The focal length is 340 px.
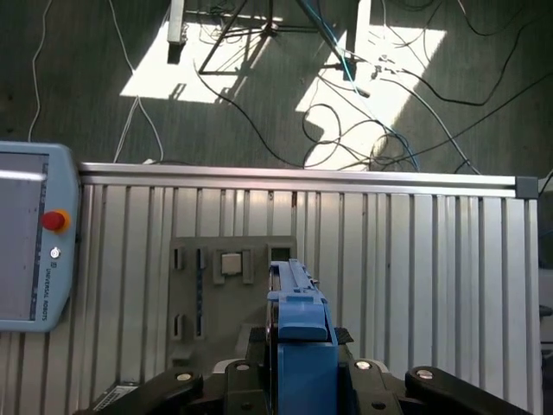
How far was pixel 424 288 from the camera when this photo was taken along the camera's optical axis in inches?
22.51

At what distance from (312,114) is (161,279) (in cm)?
108.2

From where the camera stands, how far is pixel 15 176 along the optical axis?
54.1cm

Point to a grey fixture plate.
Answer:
(207, 297)

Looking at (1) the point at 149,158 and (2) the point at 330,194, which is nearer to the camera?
(2) the point at 330,194

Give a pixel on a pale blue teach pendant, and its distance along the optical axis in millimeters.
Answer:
[30, 250], 534 millimeters

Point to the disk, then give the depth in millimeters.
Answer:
(301, 322), 124 millimeters

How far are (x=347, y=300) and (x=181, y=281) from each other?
0.901 feet

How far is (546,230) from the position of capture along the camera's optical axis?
144.0 cm

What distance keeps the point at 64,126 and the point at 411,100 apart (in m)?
1.481

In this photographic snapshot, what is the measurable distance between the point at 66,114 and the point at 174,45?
1.783 ft

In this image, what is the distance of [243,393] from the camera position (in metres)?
0.096

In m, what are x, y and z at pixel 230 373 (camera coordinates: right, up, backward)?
(-0.014, -0.051, -0.108)

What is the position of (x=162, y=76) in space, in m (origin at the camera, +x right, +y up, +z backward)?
(-0.473, 0.572, -1.446)

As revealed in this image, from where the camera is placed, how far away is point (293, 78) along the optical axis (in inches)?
57.23

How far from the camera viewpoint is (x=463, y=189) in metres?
0.583

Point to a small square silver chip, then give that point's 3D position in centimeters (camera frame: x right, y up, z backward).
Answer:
[230,263], at (-7.1, -8.3, -55.1)

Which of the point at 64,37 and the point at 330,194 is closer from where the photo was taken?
the point at 330,194

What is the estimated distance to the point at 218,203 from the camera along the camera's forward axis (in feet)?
1.892

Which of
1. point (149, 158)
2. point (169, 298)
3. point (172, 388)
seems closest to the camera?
point (172, 388)

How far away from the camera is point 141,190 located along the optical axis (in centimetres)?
57.5

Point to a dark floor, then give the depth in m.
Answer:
[86, 52], 1.456 m
